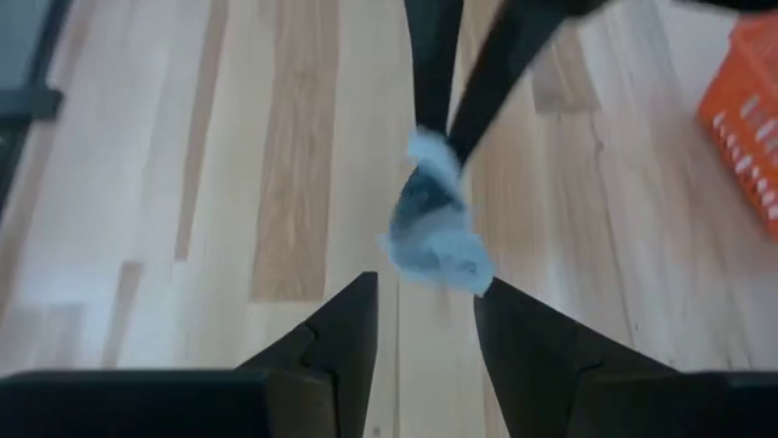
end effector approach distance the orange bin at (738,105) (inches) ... 4.4
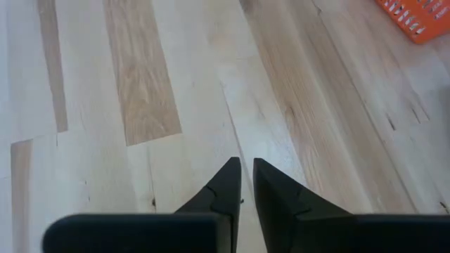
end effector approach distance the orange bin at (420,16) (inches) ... 5.3
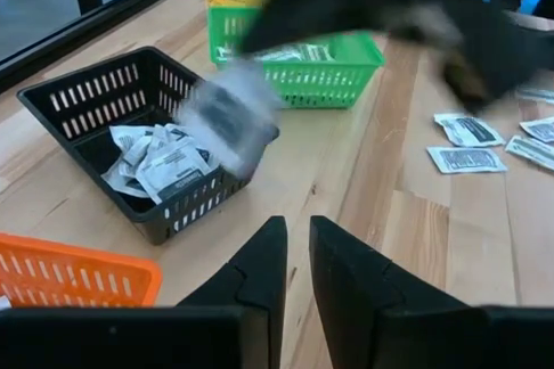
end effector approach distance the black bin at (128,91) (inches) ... 8.9
